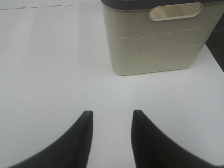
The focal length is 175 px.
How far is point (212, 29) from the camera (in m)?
0.339
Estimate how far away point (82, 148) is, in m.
0.084
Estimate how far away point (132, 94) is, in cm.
41.2
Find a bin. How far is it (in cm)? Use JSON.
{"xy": [154, 45], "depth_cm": 36.0}
